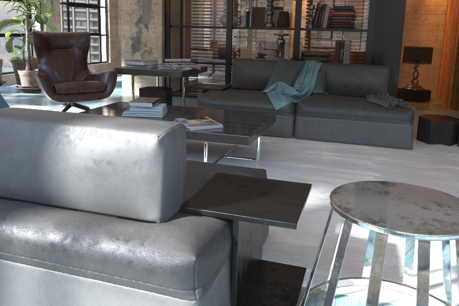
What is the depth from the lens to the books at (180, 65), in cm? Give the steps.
Edges: (160, 67), (201, 66)
Physical size across the line of sight ~ 44.5 cm
Size in the image = sqrt((201 - 160)**2 + (67 - 66)**2) = 41 px
Focal length ~ 450 px
Depth = focal length * physical size / size in the image = 450 * 44.5 / 41 = 488.4 cm
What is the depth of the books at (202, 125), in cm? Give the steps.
Edges: (174, 120), (223, 127)
Physical size across the line of sight ~ 36.2 cm
Size in the image = sqrt((223 - 174)**2 + (127 - 120)**2) = 49 px
Depth = focal length * physical size / size in the image = 450 * 36.2 / 49 = 332.4 cm
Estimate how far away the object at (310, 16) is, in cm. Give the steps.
Edges: (311, 4), (309, 28)
Physical size across the line of sight ~ 32.0 cm
Size in the image = sqrt((311 - 309)**2 + (28 - 4)**2) = 24 px
Depth = focal length * physical size / size in the image = 450 * 32.0 / 24 = 600.0 cm
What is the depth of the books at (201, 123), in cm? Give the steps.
Edges: (175, 119), (223, 126)
Physical size across the line of sight ~ 35.4 cm
Size in the image = sqrt((223 - 175)**2 + (126 - 119)**2) = 49 px
Depth = focal length * physical size / size in the image = 450 * 35.4 / 49 = 325.1 cm
